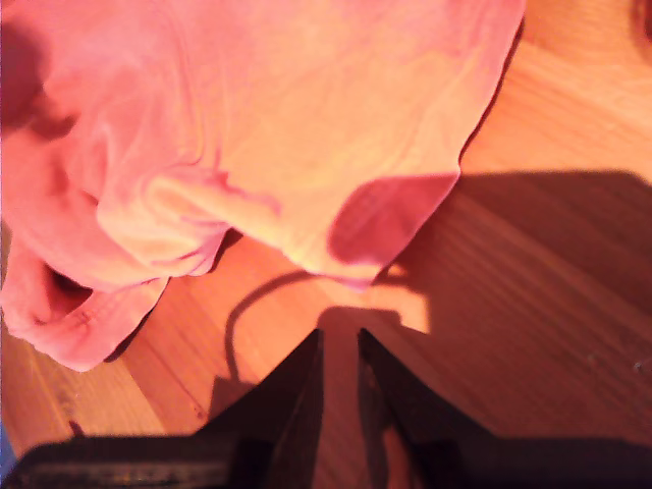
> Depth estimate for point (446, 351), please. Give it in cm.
13.7 cm
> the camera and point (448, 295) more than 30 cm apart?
no
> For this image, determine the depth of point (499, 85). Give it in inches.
5.6 in
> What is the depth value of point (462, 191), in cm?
14.2 cm
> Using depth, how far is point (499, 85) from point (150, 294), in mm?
159 mm
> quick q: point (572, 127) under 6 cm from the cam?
no
